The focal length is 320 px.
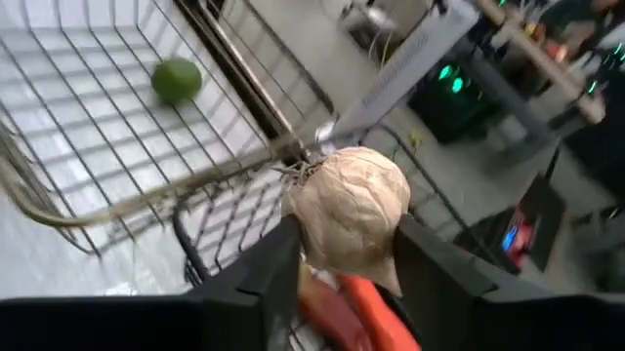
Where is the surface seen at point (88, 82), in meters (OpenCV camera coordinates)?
(-0.226, -0.095, 0.314)

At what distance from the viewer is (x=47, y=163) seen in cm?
25.8

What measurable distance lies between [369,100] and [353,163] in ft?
5.324

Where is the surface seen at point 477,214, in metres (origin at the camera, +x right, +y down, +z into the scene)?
(1.213, 0.277, 2.345)

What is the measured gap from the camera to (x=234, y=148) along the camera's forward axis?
0.362m

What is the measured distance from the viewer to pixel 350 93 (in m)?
2.453

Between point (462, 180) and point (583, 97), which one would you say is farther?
point (462, 180)

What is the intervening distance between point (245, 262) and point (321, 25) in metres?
3.114

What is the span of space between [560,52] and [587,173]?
6.754ft

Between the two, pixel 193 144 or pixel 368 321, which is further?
pixel 193 144

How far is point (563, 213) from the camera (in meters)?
3.243

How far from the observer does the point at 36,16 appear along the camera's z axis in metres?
0.327

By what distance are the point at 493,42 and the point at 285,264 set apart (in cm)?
269.4

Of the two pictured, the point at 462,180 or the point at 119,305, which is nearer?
the point at 119,305

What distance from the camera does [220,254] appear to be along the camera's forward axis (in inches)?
11.49

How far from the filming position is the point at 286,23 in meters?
2.565

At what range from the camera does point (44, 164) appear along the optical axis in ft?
0.842
